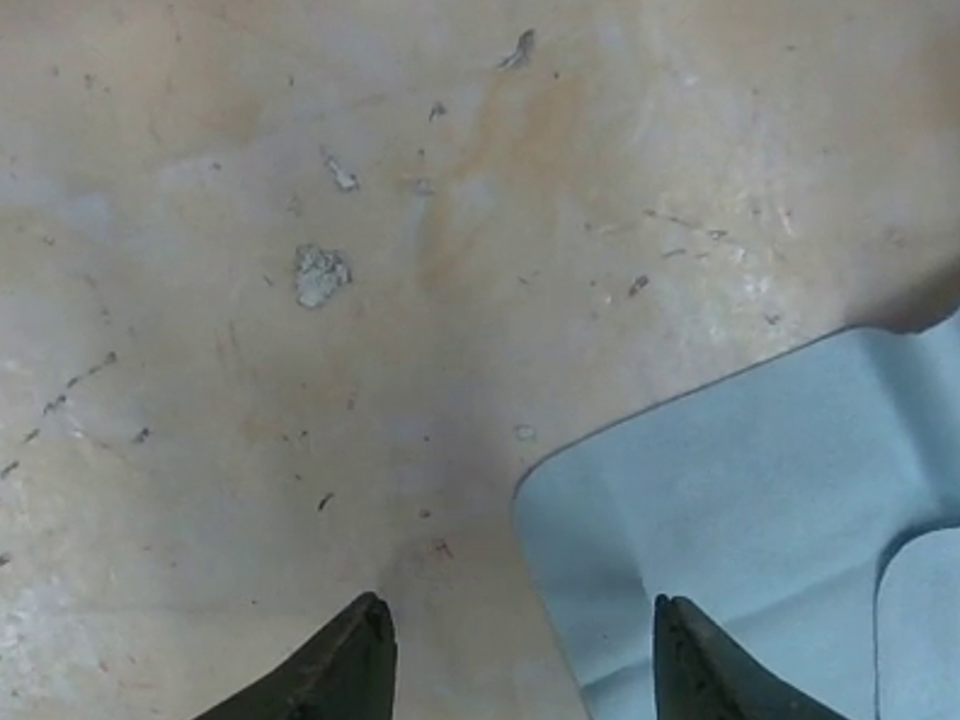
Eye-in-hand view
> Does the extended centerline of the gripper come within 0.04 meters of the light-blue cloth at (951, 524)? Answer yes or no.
no
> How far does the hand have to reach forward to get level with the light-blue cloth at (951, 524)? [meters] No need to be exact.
0.02
